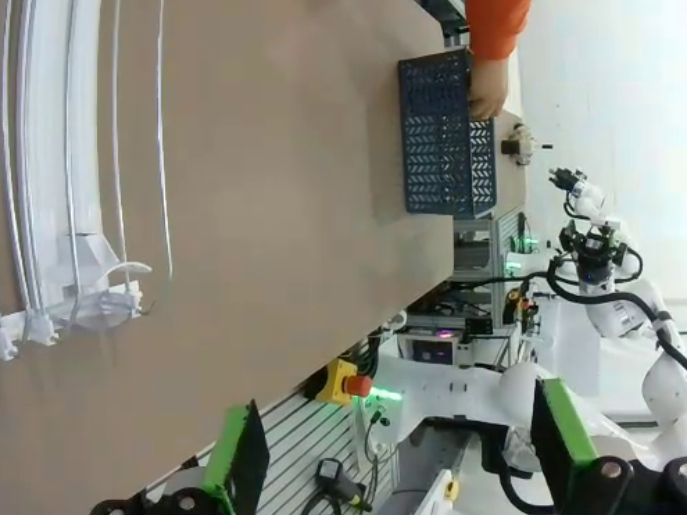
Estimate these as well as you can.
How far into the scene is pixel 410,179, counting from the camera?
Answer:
around 84.7 centimetres
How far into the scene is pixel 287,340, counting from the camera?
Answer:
around 56.4 centimetres
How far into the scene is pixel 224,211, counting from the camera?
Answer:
around 46.6 centimetres
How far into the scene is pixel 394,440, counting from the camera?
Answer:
around 105.0 centimetres
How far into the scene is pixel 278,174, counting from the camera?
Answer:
around 54.3 centimetres
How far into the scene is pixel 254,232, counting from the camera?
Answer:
around 51.0 centimetres
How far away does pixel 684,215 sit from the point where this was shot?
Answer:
around 352.3 centimetres
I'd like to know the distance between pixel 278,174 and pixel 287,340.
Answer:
around 18.7 centimetres
